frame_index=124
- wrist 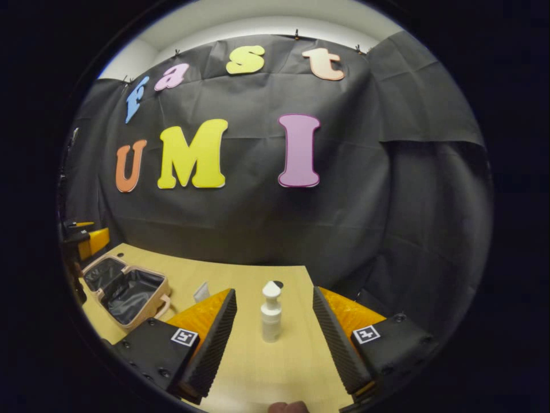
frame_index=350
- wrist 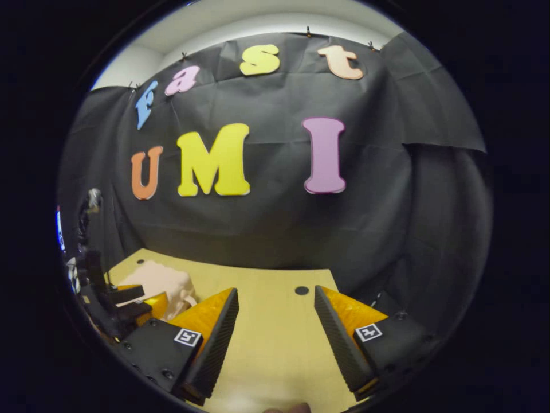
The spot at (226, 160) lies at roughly 28.2 inches from the camera.
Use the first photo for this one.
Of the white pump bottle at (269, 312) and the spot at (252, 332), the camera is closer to the white pump bottle at (269, 312).
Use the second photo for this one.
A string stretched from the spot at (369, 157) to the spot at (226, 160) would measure 22.2 inches.
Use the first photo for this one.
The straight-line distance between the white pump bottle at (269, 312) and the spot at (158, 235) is 26.9 inches.
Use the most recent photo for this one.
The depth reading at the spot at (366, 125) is 25.0 inches.
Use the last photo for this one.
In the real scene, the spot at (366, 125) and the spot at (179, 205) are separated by 34.3 inches, point to point.
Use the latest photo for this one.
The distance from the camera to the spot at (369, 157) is 26.2 inches.
